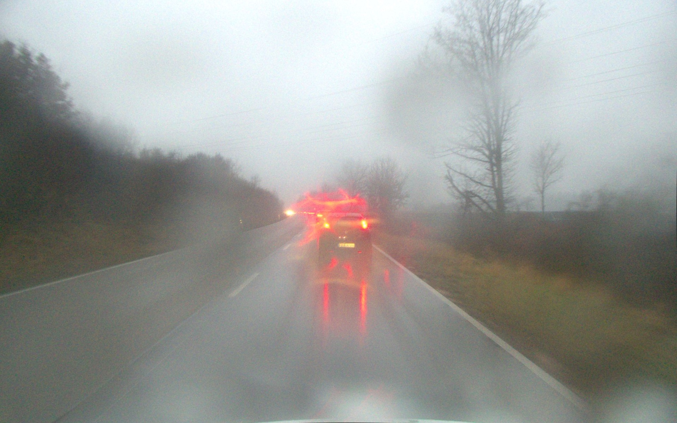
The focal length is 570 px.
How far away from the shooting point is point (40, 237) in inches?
739

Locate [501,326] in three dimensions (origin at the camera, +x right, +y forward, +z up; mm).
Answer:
(2195, 7921, -1577)

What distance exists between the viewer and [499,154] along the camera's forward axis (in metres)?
34.0

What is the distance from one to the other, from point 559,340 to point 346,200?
1004 cm

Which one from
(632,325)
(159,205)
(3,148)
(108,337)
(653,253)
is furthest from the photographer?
(159,205)

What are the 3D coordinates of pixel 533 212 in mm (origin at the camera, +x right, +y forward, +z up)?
(7380, 22153, -148)

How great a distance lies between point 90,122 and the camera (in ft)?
89.7

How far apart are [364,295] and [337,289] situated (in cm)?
81

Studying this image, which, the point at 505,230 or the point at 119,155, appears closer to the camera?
the point at 505,230

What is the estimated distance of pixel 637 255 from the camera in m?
13.2

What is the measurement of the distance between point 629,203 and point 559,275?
2601mm

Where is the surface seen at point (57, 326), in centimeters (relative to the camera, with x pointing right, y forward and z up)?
(-375, 746, -149)

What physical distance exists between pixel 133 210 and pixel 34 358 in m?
25.0

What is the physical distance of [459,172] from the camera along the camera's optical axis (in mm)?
36274

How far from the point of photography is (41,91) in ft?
68.1

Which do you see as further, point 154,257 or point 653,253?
point 154,257

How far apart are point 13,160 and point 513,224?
18390mm

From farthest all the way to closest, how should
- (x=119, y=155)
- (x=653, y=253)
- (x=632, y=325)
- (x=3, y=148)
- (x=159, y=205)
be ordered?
(x=159, y=205) → (x=119, y=155) → (x=3, y=148) → (x=653, y=253) → (x=632, y=325)

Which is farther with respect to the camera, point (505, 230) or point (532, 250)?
point (505, 230)

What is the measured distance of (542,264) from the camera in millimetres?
16844

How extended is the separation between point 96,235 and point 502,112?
76.6 feet

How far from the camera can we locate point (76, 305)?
30.7 ft

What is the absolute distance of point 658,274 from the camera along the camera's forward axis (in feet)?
39.0
